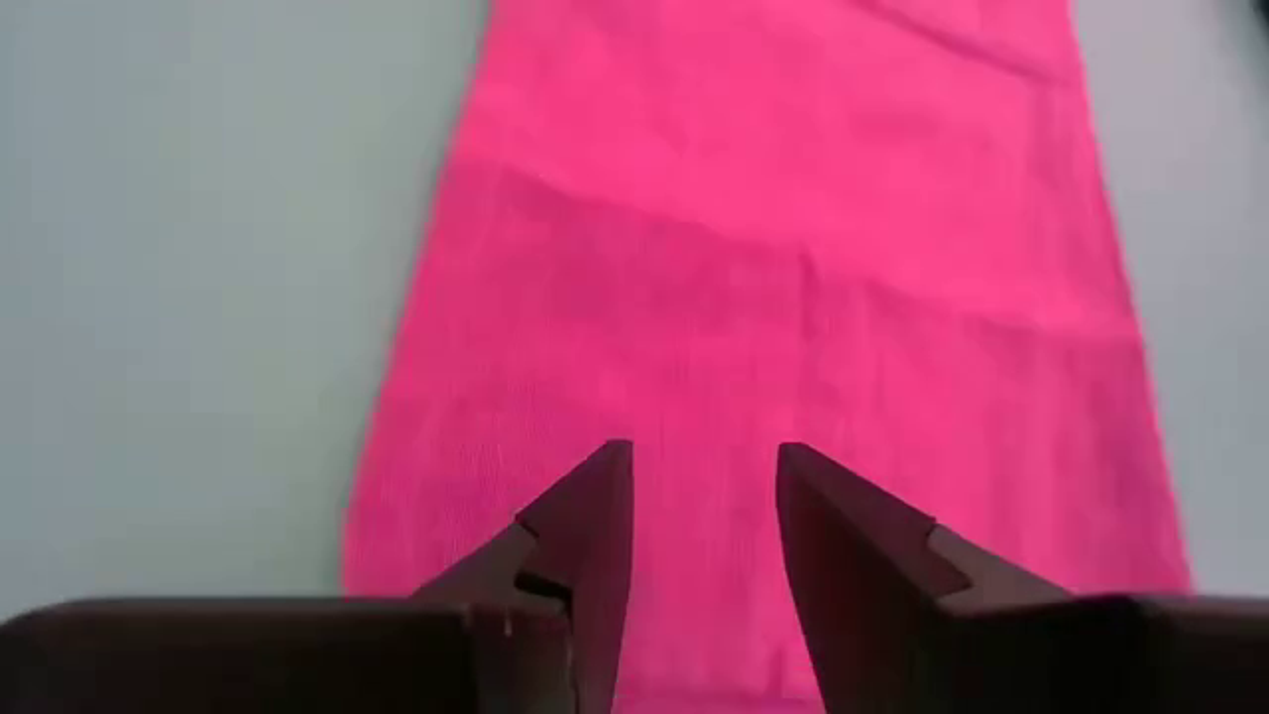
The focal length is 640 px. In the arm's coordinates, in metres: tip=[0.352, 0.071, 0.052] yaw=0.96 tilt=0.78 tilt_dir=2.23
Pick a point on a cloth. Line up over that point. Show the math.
Cloth: at (774, 246)
Going straight down, the gripper lands at: (636, 507)
Error right in the picture ≈ 0.039 m
Error up in the picture ≈ 0.075 m
Picture right, in the arm's axes = (cos(yaw), sin(yaw)) = (cos(0.96), sin(0.96)) = (0.574, 0.819)
Picture up, in the arm's axes = (-sin(yaw), cos(yaw)) = (-0.819, 0.574)
Move = error right * picture right + error up * picture up = 0.039 * (0.574, 0.819) + 0.075 * (-0.819, 0.574) = (-0.039, 0.075) m
Goal = tip + move = (0.352, 0.071) + (-0.039, 0.075) = (0.313, 0.146) m
Length of the move = sqrt((-0.039)^2 + 0.075^2) = 0.085 m
Lined up before the move (within 0.02 m)? 0.085 >= 0.02, so no
